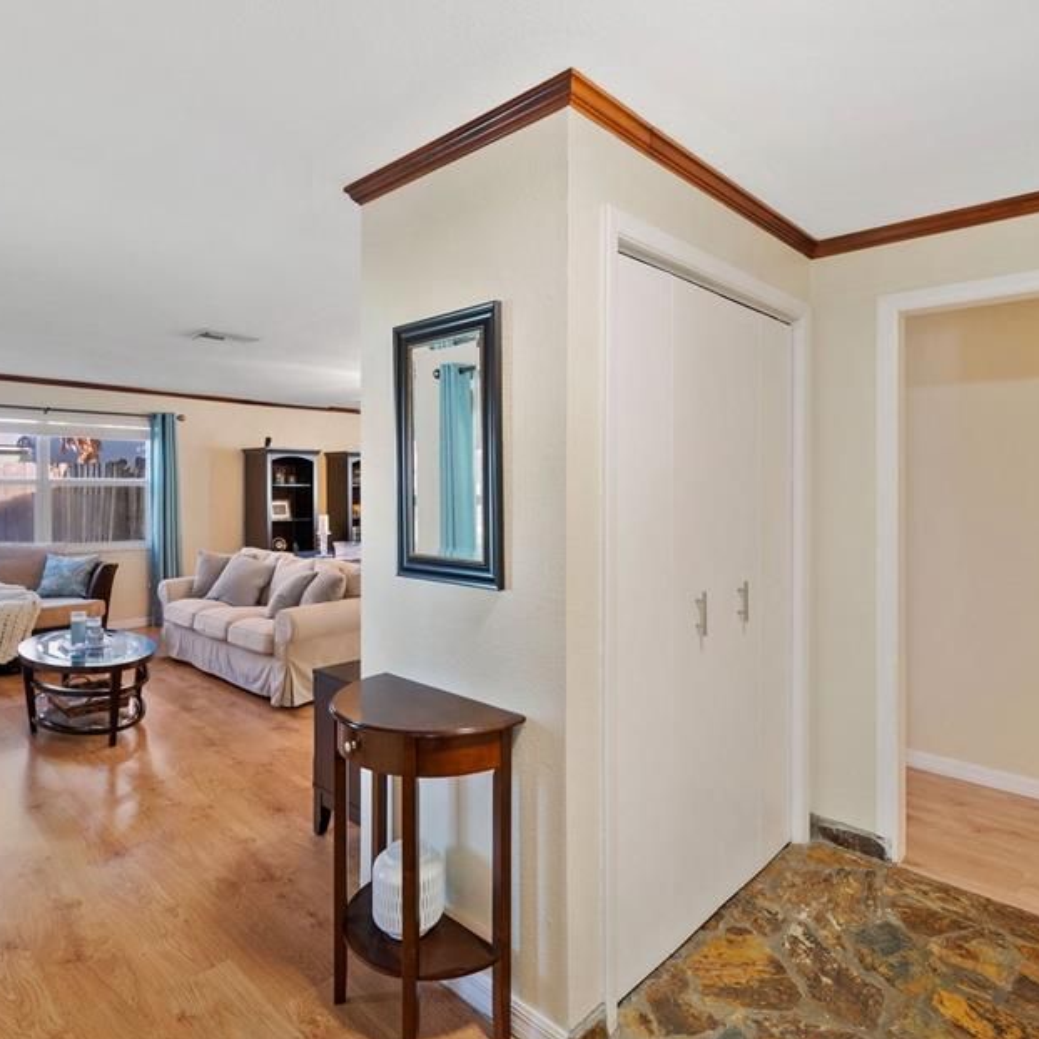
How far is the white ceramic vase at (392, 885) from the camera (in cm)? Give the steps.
Endpoints: (396, 841), (396, 941)
True size: about 26.2 cm
Apparent size = 941 - 841 = 100 px
Focal length: about 730 px
Depth = focal length * true size / apparent size = 730 * 26.2 / 100 = 191.3 cm
